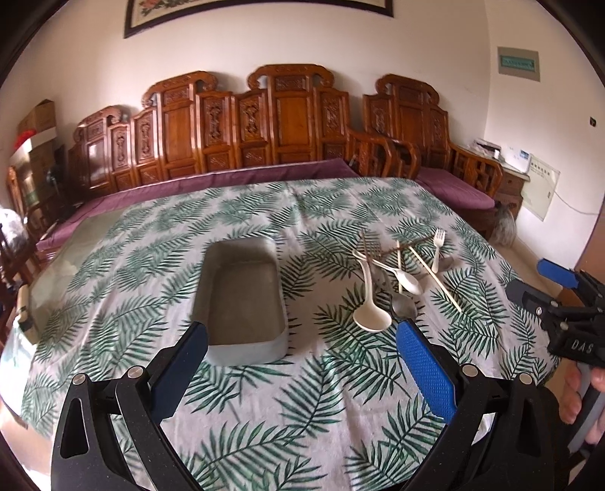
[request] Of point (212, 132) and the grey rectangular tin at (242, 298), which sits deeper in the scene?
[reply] point (212, 132)
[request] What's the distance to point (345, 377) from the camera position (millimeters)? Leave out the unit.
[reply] 256
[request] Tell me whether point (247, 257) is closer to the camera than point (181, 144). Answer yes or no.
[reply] Yes.
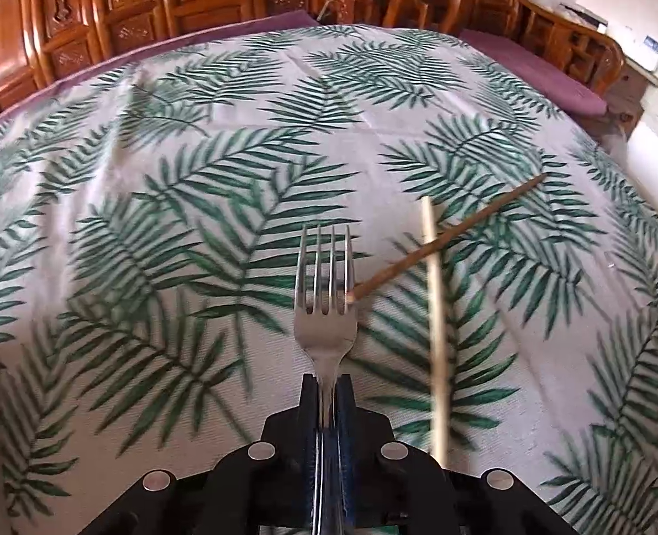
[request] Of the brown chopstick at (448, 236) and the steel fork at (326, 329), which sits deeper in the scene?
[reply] brown chopstick
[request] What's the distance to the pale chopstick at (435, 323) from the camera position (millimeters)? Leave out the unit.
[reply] 144
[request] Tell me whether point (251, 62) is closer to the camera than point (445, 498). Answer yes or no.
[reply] No.
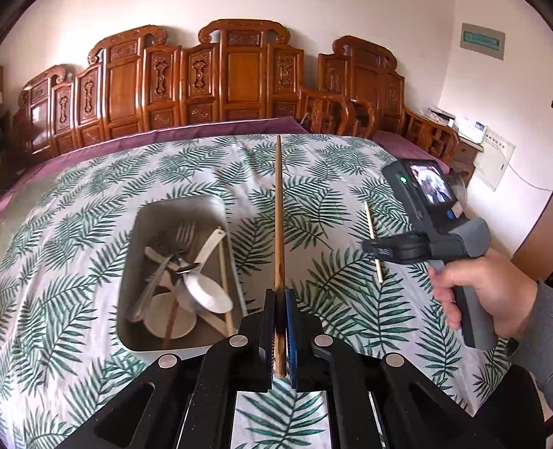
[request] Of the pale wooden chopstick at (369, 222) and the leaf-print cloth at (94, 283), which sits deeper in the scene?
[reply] pale wooden chopstick
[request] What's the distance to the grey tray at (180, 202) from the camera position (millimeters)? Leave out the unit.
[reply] 298
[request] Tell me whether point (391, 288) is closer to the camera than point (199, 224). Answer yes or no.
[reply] Yes.
